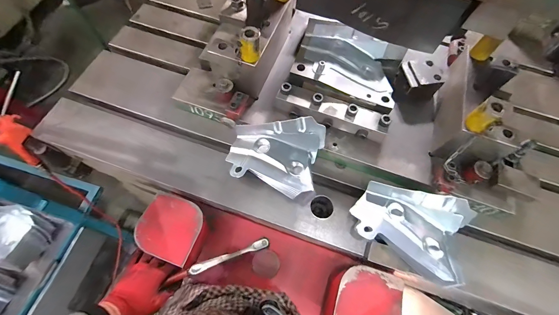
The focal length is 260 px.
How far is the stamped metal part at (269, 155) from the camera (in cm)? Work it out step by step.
Endpoints: (225, 160), (315, 160)
True span ≈ 19.6 cm
Apparent span = 315 − 225 = 90 px
Depth = focal length × true span / apparent span = 260 × 19.6 / 90 = 56.6 cm
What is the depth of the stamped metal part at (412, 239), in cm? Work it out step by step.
Endpoints: (355, 202), (466, 225)
True span ≈ 22.3 cm
Apparent span = √((466 − 355)² + (225 − 202)²) = 113 px
Depth = focal length × true span / apparent span = 260 × 22.3 / 113 = 51.3 cm
